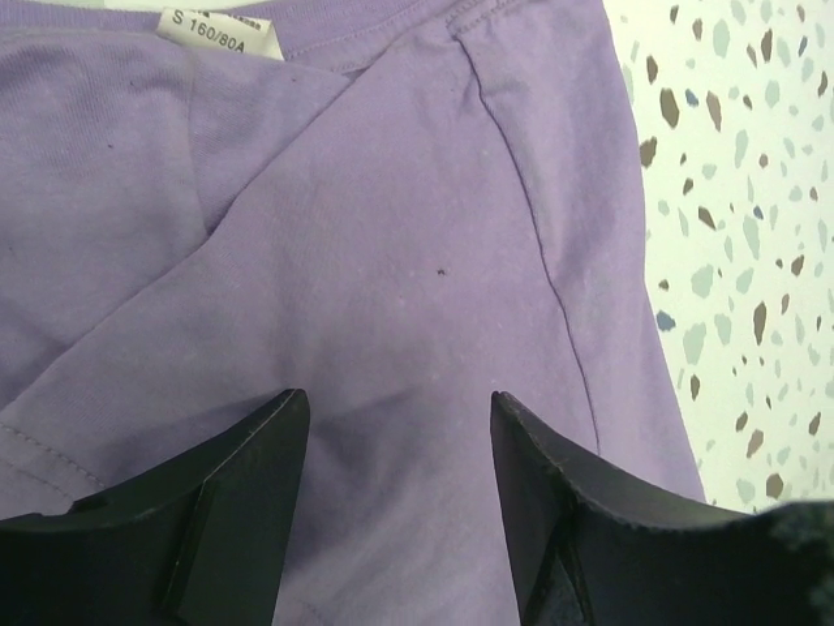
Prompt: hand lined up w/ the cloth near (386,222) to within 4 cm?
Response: Yes.

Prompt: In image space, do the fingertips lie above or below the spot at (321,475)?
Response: Above.

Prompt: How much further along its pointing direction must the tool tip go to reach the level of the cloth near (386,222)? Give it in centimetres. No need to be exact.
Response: 5

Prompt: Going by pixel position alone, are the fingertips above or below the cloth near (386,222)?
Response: Below.

